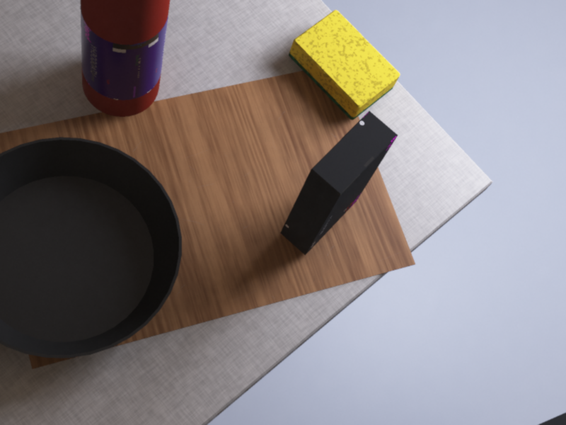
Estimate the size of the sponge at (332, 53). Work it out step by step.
Real size ≈ 11.8 cm
Edges: (308, 28), (378, 100)
Apparent size = √((378 − 308)² + (100 − 28)²) = 100 px
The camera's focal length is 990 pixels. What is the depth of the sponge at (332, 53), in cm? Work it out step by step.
Depth = focal length × real size / apparent size = 990 × 11.8 / 100 = 116.8 cm
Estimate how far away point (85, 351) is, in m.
0.98
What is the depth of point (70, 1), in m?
1.17
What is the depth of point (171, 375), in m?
1.03
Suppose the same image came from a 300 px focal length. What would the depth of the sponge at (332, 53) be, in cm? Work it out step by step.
Depth = focal length × real size / apparent size = 300 × 11.8 / 100 = 35.4 cm
